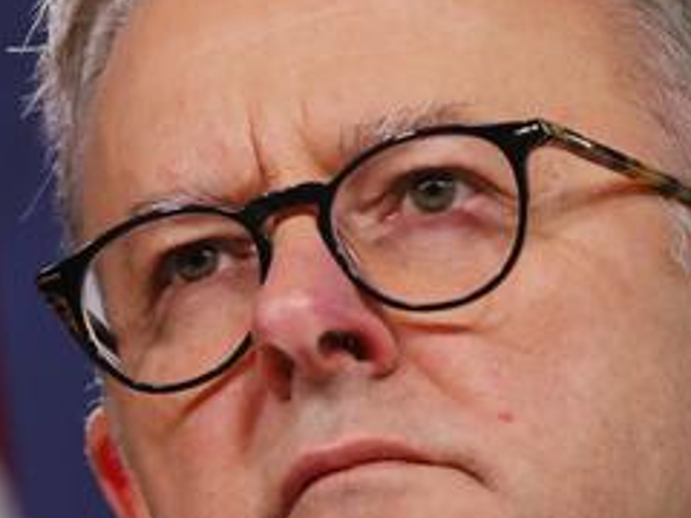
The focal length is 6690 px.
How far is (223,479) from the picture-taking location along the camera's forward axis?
292 centimetres

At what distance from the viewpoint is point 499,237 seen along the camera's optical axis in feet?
9.64

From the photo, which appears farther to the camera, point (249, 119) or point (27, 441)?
point (27, 441)

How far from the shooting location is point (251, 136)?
2.98 meters

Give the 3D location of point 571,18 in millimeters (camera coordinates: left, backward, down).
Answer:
(-105, -3096, -111)

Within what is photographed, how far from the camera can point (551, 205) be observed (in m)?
2.95

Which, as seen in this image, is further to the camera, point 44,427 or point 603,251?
point 44,427

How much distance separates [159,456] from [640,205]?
0.25 metres

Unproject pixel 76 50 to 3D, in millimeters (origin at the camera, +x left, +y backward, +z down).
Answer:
(135, -3362, -105)

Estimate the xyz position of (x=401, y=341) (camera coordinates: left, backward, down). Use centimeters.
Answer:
(-2, -285, 3)

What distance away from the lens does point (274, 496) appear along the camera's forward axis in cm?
286

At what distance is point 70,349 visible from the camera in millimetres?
5747

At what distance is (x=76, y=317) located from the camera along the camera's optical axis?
316 cm

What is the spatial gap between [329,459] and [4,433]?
2.71m

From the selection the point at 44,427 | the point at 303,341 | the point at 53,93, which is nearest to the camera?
the point at 303,341

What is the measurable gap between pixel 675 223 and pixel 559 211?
12 centimetres

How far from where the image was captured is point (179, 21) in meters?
3.13

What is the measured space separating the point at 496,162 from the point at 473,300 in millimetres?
101

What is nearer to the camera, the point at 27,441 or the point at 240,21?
the point at 240,21

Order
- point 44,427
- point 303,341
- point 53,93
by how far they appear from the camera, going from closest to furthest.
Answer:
point 303,341
point 53,93
point 44,427

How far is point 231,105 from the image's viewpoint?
9.90ft

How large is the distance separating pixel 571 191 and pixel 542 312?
0.33 ft

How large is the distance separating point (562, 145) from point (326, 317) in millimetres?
213
